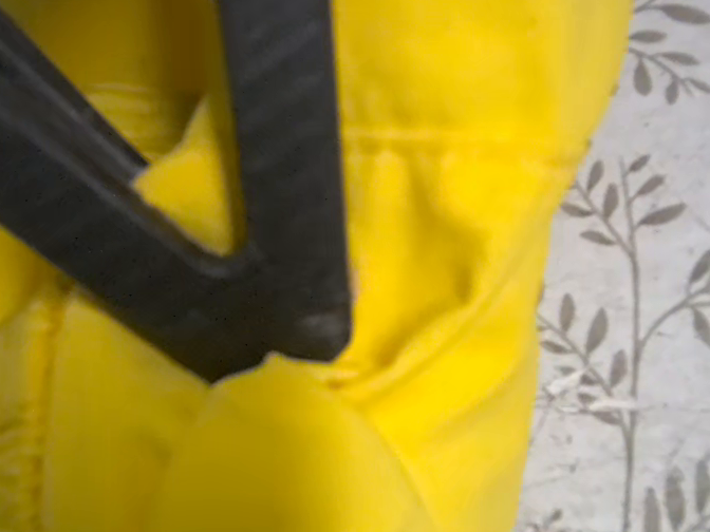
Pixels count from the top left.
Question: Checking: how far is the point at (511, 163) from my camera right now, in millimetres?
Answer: 79

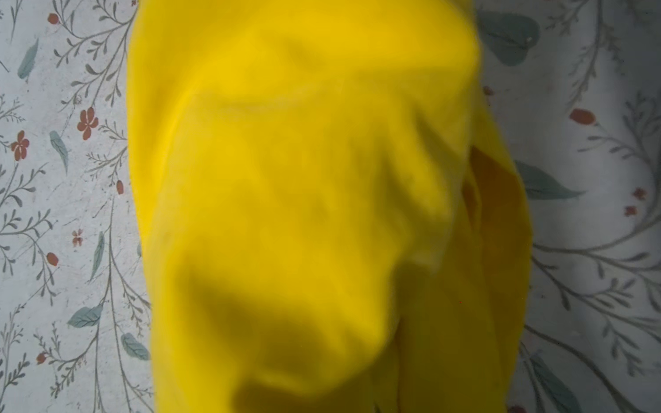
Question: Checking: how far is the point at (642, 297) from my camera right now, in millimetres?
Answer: 126

